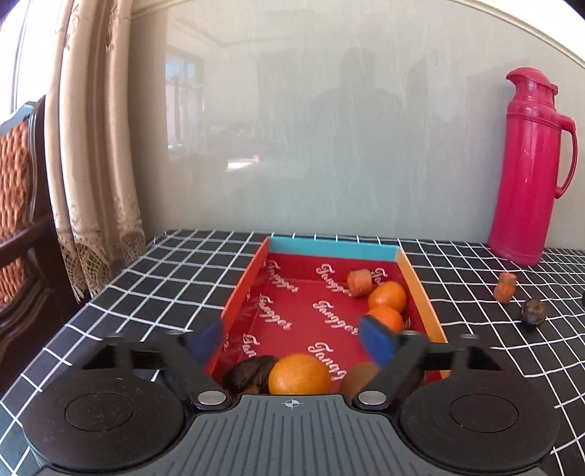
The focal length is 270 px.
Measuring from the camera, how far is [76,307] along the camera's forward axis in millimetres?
523

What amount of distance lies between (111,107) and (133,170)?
0.172 metres

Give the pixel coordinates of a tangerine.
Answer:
[299, 374]

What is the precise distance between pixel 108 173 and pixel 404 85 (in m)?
0.613

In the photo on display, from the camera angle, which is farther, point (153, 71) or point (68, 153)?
point (153, 71)

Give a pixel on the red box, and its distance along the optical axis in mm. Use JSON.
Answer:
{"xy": [245, 289], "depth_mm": 251}

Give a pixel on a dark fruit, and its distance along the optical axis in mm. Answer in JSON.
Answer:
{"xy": [249, 372], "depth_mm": 178}

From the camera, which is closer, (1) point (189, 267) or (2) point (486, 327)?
(2) point (486, 327)

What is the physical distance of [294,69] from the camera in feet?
1.389

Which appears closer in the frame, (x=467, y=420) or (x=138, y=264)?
(x=467, y=420)

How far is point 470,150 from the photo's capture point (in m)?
0.432

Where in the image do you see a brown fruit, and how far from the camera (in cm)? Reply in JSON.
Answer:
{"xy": [358, 377], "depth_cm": 16.4}

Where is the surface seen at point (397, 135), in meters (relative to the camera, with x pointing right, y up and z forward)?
(0.195, 0.218, 0.449)

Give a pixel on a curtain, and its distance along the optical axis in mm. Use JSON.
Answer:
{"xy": [91, 147], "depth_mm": 411}

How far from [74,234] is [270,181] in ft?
1.381

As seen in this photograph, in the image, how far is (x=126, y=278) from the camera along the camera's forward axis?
0.343m

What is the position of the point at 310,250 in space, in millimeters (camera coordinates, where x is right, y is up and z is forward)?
(22, 3, 333)

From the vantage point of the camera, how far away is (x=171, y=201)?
1.841 ft

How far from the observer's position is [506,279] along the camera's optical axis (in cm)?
29.9

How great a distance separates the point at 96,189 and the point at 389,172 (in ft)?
1.940

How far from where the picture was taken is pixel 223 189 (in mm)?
536

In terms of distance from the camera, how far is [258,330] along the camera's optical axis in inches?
10.31
